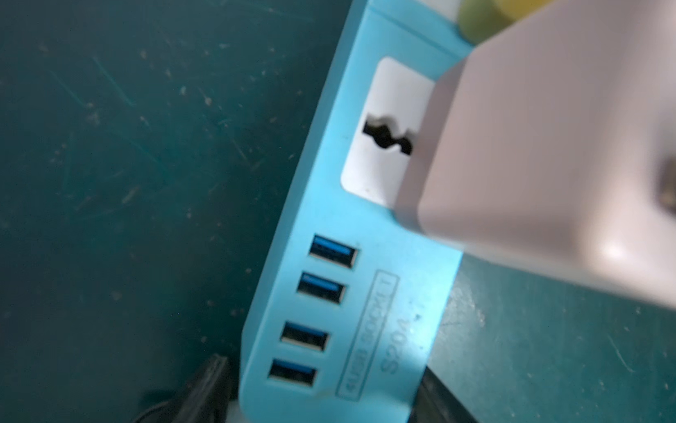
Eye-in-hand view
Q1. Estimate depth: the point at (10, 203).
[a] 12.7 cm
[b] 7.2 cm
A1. b

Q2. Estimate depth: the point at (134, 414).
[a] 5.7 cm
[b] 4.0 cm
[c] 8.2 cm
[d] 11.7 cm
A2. c

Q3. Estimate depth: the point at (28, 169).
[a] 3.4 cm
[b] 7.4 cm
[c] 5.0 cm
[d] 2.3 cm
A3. b

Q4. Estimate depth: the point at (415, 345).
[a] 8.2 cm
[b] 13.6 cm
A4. a

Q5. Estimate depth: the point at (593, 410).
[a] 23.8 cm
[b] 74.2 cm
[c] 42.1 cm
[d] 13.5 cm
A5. d

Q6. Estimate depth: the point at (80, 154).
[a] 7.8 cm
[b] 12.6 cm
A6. a

